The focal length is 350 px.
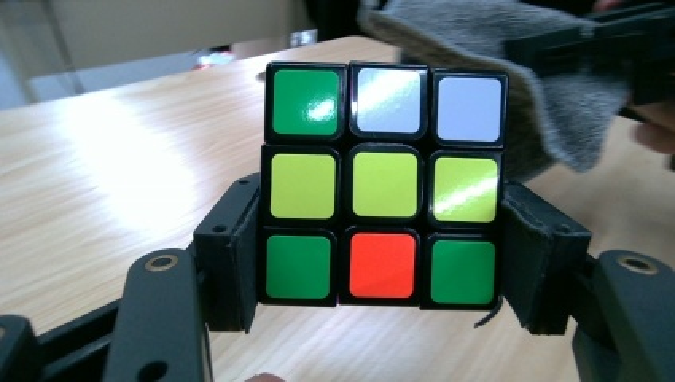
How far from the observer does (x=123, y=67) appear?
4.475ft

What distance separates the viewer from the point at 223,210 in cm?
8.1

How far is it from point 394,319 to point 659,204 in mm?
256

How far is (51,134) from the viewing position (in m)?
0.31

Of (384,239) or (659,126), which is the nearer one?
(384,239)

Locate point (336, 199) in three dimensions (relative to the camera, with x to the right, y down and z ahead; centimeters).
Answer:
(0.0, 0.2, 8.6)

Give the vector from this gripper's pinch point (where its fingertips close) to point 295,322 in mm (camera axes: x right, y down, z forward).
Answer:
(-31, 66, 66)

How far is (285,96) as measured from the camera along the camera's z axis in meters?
0.08

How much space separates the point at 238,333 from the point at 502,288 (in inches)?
5.21

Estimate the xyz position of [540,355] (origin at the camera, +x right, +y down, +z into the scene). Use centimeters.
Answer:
(10.1, 8.2, 17.1)

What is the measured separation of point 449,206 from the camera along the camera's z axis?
0.280 feet

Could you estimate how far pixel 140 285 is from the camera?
64 millimetres

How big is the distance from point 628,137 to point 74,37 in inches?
60.89

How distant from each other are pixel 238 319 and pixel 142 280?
0.85 inches

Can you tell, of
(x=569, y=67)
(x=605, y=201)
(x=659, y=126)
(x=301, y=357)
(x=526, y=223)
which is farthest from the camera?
(x=605, y=201)

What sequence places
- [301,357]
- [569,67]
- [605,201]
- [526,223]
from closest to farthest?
[526,223], [301,357], [569,67], [605,201]

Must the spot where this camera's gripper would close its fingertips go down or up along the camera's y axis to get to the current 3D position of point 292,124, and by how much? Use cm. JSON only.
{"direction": "up", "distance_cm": 1.8}

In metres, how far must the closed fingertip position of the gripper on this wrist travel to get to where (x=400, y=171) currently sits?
0.03

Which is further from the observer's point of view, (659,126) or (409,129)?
(659,126)

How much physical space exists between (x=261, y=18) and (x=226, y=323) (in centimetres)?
189.1

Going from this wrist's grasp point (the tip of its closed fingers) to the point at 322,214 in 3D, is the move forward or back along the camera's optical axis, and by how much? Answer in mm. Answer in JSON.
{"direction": "back", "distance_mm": 25}

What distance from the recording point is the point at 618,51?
17.8 cm

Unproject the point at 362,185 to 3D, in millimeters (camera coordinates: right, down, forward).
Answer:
(6, -1, 86)

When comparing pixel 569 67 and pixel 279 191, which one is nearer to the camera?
pixel 279 191

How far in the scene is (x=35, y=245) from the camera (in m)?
0.21

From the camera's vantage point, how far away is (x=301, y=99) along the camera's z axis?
0.08 m
